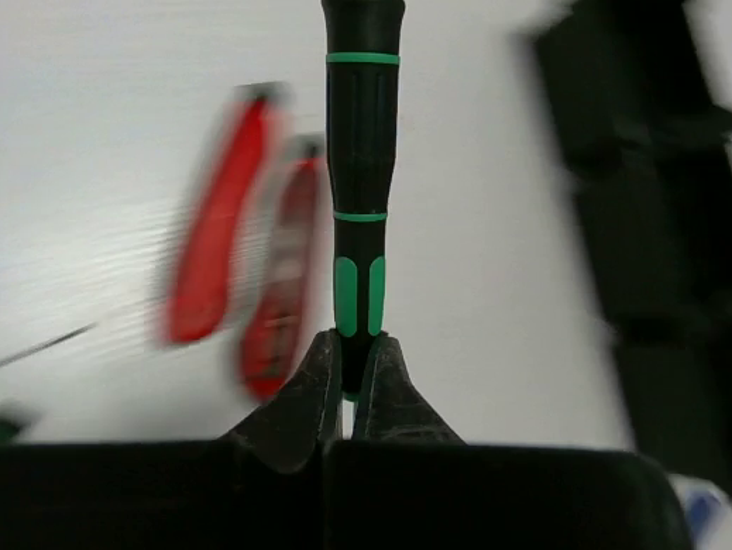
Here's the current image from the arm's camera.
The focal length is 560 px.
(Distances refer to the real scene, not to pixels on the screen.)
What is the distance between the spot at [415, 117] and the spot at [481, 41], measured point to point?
84 millimetres
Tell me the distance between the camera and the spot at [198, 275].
291 millimetres
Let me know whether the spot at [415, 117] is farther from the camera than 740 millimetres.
no
